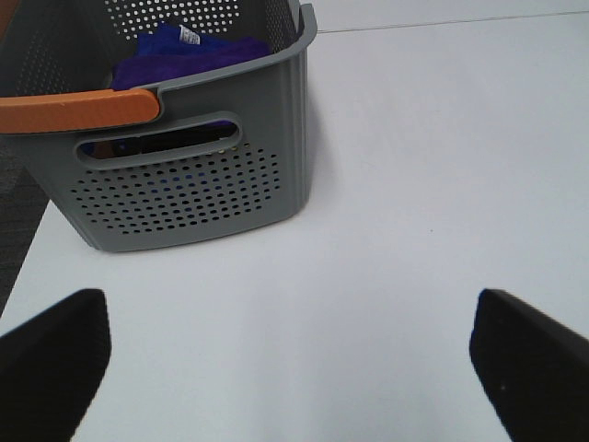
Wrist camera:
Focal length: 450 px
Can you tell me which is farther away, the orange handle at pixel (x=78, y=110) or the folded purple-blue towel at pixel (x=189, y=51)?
the folded purple-blue towel

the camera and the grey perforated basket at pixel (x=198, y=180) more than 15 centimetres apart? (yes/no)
yes

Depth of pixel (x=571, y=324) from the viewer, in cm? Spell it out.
thirty-six centimetres

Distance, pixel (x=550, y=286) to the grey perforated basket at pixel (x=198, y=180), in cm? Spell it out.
thirty-one centimetres

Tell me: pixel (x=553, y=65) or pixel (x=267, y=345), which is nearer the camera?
pixel (x=267, y=345)

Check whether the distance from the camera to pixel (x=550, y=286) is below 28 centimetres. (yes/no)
no

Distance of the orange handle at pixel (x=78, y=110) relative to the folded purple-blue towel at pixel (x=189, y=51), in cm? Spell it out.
twenty-eight centimetres

